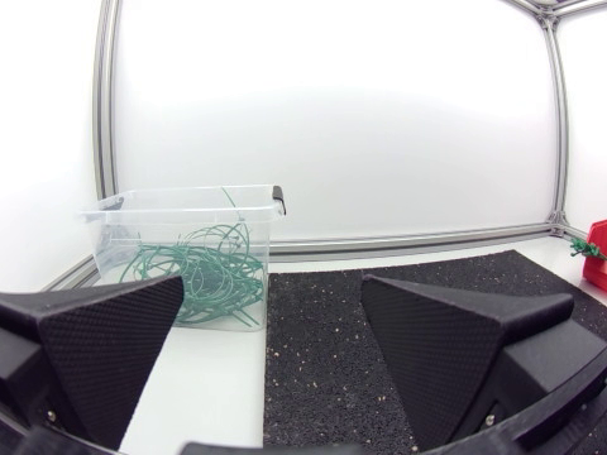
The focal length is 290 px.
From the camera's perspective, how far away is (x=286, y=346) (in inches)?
12.71

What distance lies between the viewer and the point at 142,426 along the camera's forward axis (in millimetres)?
192

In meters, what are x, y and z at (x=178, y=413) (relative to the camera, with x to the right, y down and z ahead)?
(-0.114, 0.186, 0.218)

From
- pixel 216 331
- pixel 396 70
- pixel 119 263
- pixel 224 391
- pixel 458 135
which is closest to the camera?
pixel 224 391

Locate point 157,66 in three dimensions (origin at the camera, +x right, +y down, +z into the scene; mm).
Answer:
(-315, -354, 499)

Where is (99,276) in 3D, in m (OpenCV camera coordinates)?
(-0.401, 0.106, 0.461)

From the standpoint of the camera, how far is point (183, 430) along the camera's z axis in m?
0.200

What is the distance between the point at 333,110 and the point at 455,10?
18.95 inches

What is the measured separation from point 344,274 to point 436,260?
21.3 cm

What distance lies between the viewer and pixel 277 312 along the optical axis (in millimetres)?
394

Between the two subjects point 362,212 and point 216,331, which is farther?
point 362,212

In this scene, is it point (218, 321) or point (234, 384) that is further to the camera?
point (218, 321)

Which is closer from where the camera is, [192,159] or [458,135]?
[192,159]

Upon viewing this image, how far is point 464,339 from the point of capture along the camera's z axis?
0.194ft

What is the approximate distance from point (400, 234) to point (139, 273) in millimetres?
562

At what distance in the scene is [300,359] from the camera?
0.302 m

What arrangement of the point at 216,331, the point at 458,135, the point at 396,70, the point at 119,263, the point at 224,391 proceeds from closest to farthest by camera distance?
the point at 224,391 → the point at 119,263 → the point at 216,331 → the point at 396,70 → the point at 458,135

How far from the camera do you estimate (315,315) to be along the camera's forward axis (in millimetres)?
391

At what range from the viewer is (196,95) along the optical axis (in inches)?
20.94

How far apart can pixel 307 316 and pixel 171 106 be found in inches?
19.75

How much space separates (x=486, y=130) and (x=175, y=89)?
0.779 m

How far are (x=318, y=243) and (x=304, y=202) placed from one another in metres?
0.093

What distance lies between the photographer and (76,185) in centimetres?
43.8
